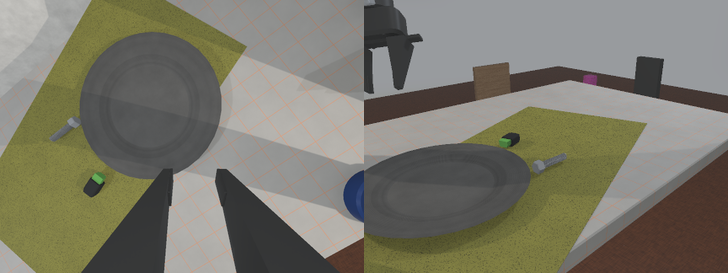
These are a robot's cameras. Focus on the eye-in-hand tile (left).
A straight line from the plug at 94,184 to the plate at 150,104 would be 17.9 centimeters long.
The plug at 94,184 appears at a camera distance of 24.9 centimeters.
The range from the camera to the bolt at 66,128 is 26.2 centimeters.
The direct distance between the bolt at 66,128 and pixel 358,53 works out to 52.0 centimeters.
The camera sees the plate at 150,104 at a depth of 25.3 centimeters.
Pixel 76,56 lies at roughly 27.5 centimeters from the camera.
